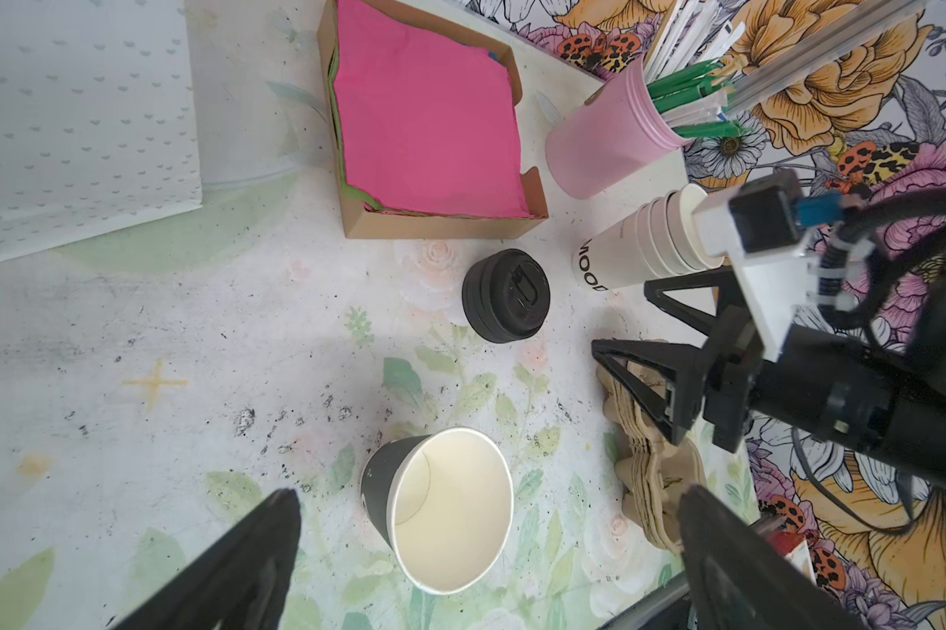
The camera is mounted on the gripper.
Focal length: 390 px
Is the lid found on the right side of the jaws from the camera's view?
Yes.
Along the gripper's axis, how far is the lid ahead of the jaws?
28.5 centimeters.
